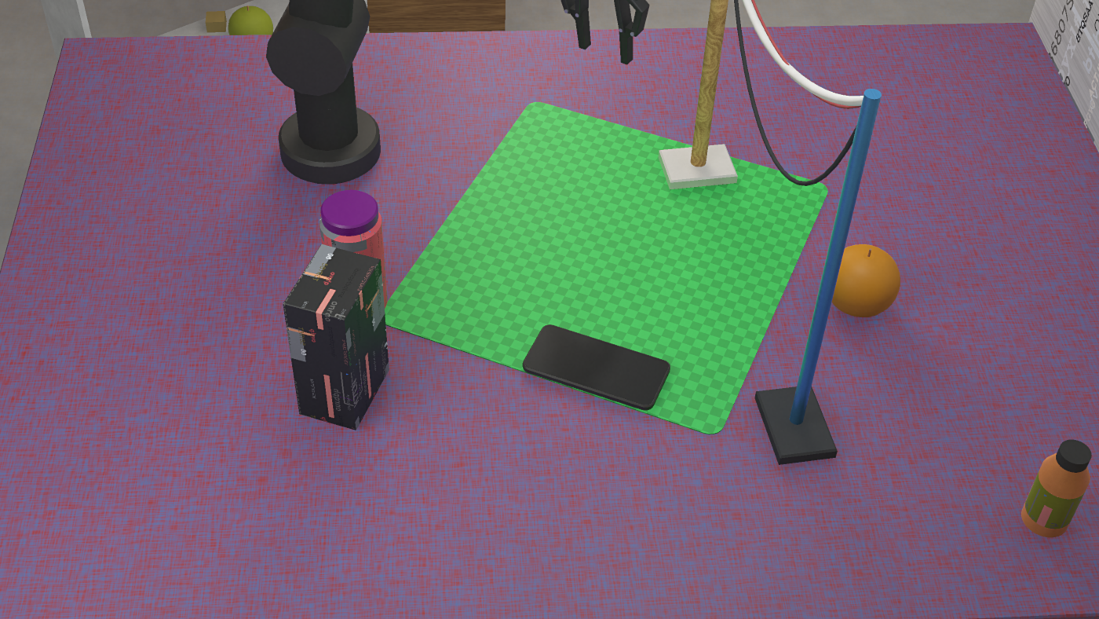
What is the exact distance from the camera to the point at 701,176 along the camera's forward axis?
178.4cm

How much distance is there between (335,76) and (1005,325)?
0.813m

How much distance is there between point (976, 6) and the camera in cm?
333.5

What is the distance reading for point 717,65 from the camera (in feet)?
5.541

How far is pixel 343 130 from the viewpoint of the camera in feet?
5.763

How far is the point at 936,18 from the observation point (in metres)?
3.297

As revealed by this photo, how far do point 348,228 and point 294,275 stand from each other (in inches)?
7.21

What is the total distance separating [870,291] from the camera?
5.229 ft

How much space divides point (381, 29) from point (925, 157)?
1.379m

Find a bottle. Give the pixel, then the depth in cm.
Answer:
[1057,489], 139.2 cm

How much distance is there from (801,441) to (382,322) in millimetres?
450

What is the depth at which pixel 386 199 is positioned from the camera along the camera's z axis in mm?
1763

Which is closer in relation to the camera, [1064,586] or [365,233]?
[1064,586]

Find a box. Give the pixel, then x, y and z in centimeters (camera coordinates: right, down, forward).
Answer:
[337, 335], at (-20.6, 2.6, 141.1)

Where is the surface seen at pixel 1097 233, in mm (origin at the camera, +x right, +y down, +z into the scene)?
(663, -92, 1756)

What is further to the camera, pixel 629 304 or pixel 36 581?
pixel 629 304

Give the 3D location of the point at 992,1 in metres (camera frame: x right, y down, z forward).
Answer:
(1.022, -0.709, 3.350)

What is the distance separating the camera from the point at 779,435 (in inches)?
59.15

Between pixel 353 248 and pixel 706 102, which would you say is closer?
pixel 353 248
